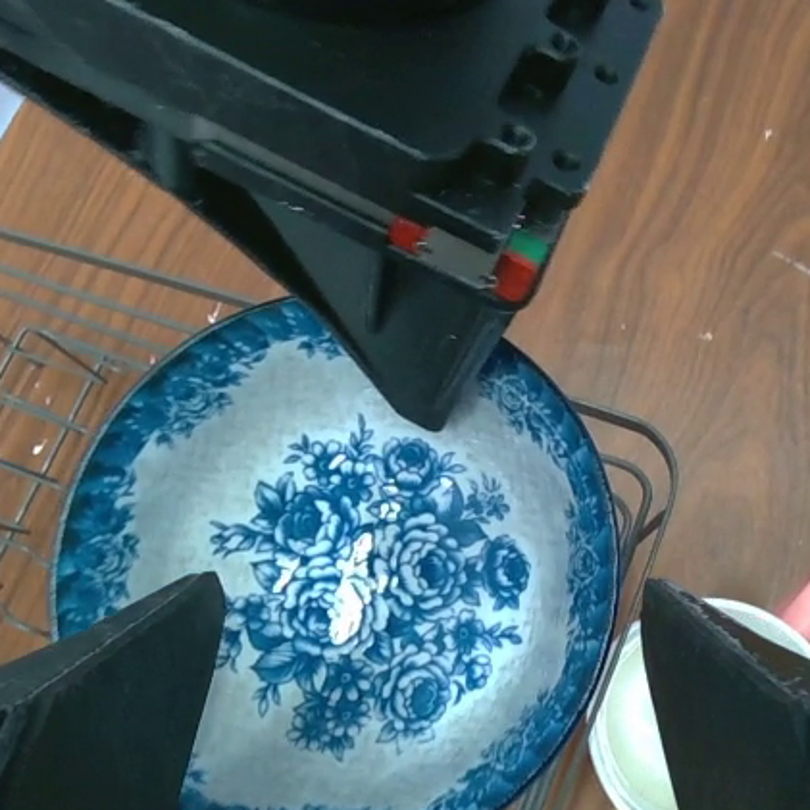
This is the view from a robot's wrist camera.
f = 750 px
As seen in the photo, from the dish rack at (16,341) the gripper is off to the right.
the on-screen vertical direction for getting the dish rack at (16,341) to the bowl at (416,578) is down
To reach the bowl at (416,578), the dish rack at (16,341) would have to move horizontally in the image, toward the right.
